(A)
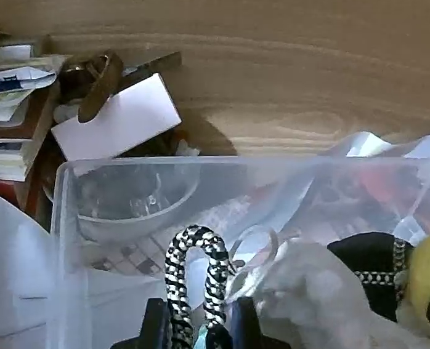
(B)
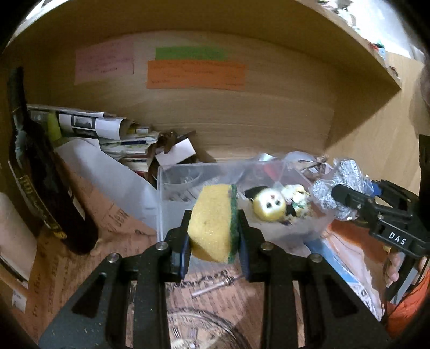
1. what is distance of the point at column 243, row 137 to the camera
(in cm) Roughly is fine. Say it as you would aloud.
thirty-nine centimetres
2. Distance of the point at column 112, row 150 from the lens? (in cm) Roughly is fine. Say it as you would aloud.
twenty-one centimetres
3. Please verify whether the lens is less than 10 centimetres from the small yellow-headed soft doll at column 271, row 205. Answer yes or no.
no
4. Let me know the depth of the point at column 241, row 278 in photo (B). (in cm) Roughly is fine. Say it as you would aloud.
nineteen centimetres
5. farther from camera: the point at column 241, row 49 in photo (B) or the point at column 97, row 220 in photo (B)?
the point at column 241, row 49 in photo (B)
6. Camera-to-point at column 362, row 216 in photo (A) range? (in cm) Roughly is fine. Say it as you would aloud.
twenty-eight centimetres
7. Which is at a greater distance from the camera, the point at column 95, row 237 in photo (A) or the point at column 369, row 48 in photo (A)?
the point at column 369, row 48 in photo (A)
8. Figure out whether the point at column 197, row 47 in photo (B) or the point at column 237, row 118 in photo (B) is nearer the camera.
the point at column 197, row 47 in photo (B)
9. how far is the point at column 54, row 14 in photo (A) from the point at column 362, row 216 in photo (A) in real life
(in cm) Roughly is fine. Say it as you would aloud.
twenty-eight centimetres
